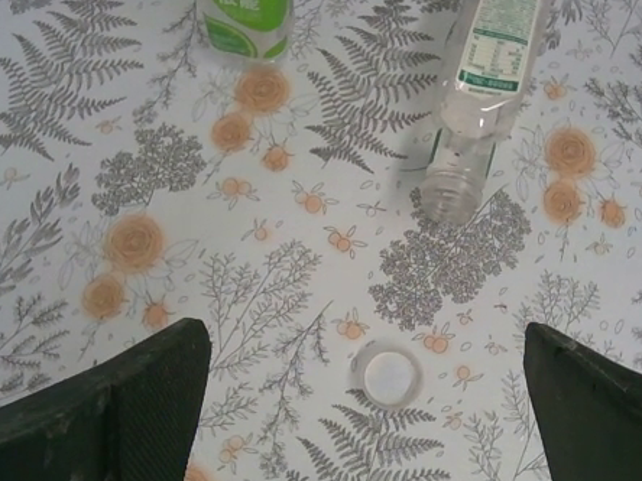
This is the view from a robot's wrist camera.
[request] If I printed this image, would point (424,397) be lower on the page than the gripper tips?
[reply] Yes.
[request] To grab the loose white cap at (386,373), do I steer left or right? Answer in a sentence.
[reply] Pretty sure it's right.
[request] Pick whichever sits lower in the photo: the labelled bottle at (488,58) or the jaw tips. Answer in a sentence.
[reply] In the photo, the jaw tips appear lower than the labelled bottle at (488,58).
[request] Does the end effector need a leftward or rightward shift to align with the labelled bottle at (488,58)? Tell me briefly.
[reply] Right, that's it.
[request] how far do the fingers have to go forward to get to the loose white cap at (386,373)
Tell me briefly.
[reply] About 10.7 cm along the axis.
